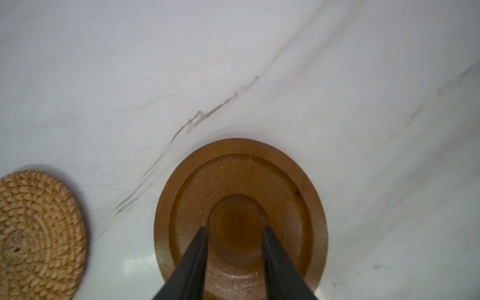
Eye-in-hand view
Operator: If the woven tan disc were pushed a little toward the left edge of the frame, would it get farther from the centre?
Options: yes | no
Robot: yes
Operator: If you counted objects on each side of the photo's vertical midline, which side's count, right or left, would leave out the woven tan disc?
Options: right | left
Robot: right
